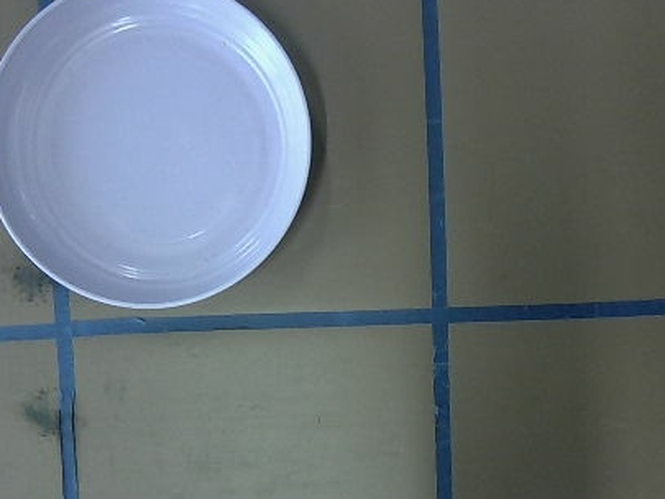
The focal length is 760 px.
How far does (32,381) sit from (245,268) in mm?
163

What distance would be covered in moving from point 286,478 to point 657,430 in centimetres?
23.8

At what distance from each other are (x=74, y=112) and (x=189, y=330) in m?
0.154

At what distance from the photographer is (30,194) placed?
1.596 feet

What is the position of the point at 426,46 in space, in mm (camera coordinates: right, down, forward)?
(59, -126, 478)

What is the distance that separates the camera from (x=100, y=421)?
495 millimetres

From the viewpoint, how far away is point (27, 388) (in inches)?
19.68

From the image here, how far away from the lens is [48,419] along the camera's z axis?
1.635 feet

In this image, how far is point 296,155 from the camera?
1.541ft

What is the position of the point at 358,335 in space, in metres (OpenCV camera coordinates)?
(0.017, 0.055, 0.480)

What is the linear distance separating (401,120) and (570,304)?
6.18 inches

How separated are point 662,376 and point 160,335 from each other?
0.320 m

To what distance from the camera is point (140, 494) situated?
49.2cm

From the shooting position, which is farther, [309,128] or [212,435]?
[212,435]

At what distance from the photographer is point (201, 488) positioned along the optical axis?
489 mm

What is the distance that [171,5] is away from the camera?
1.568 ft

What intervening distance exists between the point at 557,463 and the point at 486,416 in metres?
0.054

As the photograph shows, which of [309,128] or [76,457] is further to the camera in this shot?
[76,457]

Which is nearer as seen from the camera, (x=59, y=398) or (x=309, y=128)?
(x=309, y=128)

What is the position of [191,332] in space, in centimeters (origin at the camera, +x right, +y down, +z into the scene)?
(-9.0, 5.3, 49.0)

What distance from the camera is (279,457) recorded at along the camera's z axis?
0.484 meters
